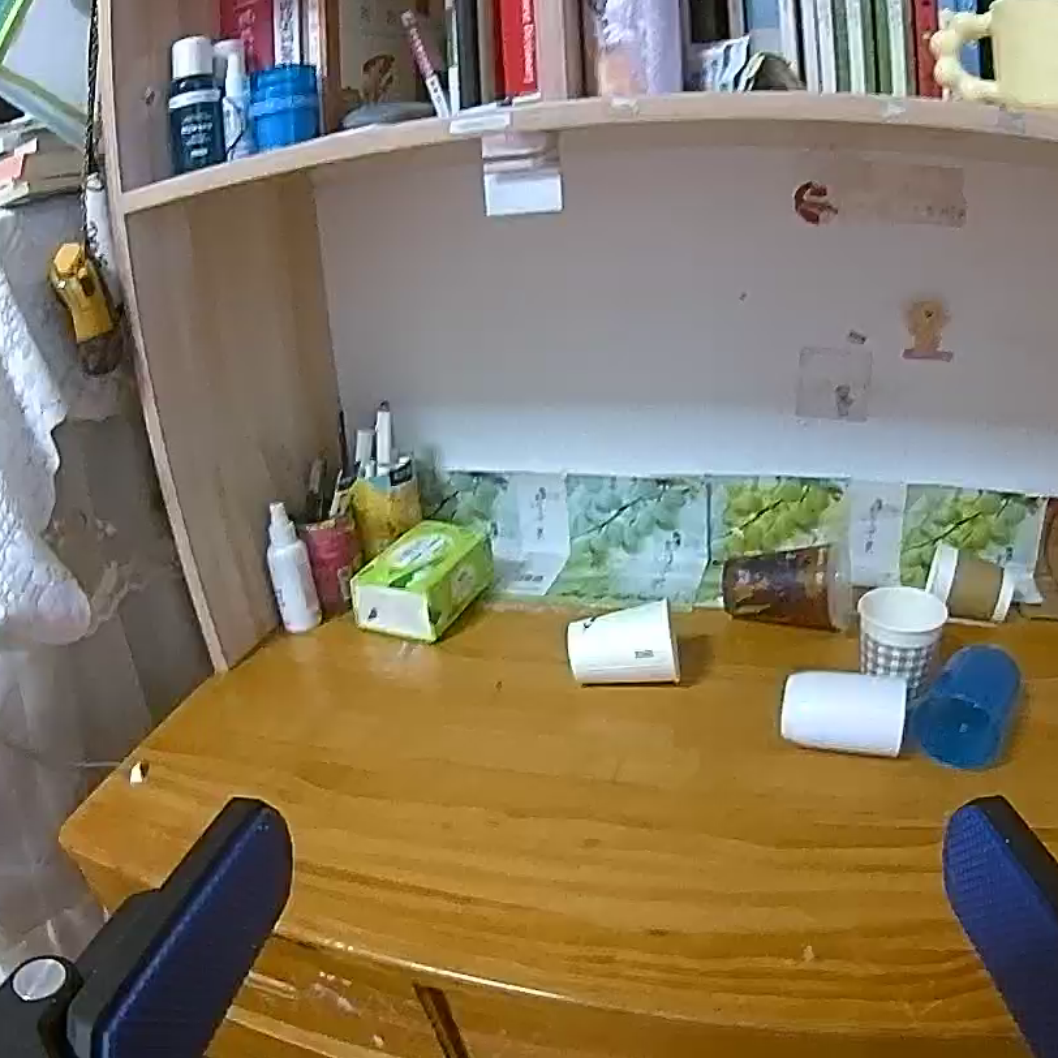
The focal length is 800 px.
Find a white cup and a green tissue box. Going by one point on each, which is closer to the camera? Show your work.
White cup: at (626, 645), depth ≈ 62.3 cm
Green tissue box: at (421, 579), depth ≈ 71.0 cm
Depths: 62.3 < 71.0
Closer: white cup
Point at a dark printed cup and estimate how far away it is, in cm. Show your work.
Location: (781, 585)
Edge pixels: (722, 598), (832, 587)
Size in the image = √((832 - 722)² + (598 - 587)²) = 111 px
Physical size ≈ 9.9 cm
Distance from the camera = focal length · physical size / size in the image = 800 · 9.9 / 111 = 71.4 cm
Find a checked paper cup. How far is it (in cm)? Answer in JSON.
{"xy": [900, 631], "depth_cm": 54.9}
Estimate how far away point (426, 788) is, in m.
0.544
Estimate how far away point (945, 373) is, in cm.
69.1
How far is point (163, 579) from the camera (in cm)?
67.7
